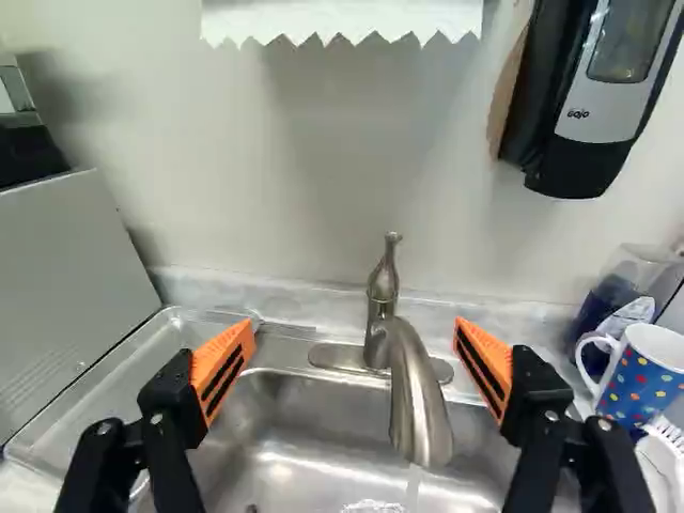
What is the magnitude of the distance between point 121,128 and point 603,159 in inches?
27.69

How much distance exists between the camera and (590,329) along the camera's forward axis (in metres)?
0.382

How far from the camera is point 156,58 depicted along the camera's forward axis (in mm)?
368

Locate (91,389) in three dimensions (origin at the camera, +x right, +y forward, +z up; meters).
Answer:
(-0.438, 0.416, -0.205)

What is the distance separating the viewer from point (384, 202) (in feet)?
1.394

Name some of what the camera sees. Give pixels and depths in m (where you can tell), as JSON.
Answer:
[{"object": "brush", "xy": [665, 432]}, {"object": "blue dotted mug", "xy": [641, 373], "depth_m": 0.308}, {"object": "faucet", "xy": [416, 401], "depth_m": 0.207}, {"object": "paper towel", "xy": [342, 16], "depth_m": 0.169}, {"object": "soap dispenser", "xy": [599, 95], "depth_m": 0.236}]

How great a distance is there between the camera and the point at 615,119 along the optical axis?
24.1cm

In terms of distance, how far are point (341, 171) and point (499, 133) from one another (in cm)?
23.1

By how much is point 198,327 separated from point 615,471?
0.637m

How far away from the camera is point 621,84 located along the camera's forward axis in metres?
0.227

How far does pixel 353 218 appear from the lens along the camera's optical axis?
0.448 meters

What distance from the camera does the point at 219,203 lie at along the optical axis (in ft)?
1.570

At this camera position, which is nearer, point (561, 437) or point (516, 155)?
point (561, 437)

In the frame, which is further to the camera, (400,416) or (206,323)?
(206,323)

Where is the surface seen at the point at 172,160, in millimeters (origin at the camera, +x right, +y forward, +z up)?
(-320, 450, 191)

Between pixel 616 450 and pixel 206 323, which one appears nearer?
pixel 616 450

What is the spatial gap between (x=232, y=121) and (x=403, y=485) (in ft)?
2.270

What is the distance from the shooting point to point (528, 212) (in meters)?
0.392
